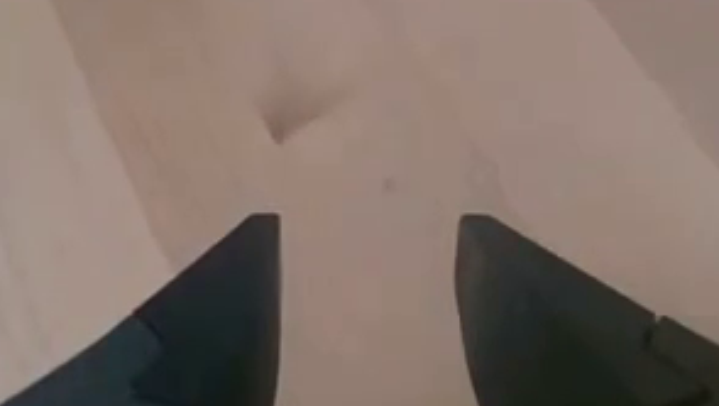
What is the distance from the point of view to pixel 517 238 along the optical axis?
3.85 inches

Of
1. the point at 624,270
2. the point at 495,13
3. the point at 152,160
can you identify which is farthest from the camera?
the point at 152,160

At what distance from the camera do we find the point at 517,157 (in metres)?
0.210

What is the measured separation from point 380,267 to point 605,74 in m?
0.077

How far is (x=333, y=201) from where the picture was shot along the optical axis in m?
0.222

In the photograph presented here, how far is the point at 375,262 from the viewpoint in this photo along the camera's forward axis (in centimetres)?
21.6

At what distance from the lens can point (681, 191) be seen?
19.7 cm

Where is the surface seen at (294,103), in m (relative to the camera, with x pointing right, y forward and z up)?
(-0.019, 0.230, 0.029)

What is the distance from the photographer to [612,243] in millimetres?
200

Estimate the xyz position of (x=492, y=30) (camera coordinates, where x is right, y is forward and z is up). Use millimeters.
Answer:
(36, 217, 47)

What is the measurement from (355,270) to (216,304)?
0.462 feet

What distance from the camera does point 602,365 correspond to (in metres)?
0.071

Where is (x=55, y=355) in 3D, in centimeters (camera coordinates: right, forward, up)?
(-9.2, 23.8, -4.6)

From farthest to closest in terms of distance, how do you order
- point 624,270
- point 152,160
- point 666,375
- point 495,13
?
point 152,160
point 495,13
point 624,270
point 666,375

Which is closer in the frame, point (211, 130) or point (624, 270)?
point (624, 270)

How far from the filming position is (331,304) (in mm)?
217

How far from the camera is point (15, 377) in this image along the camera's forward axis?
0.790ft

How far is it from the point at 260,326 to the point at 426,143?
0.462 ft

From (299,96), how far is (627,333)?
0.167 meters

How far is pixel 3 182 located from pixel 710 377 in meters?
0.239

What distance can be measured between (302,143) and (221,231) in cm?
3.5

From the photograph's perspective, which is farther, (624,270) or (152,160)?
(152,160)

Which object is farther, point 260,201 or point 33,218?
point 33,218
